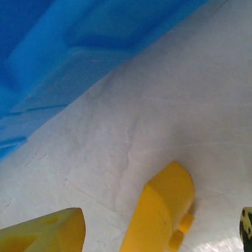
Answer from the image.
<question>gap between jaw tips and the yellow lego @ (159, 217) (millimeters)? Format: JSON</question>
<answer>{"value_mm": 3}</answer>
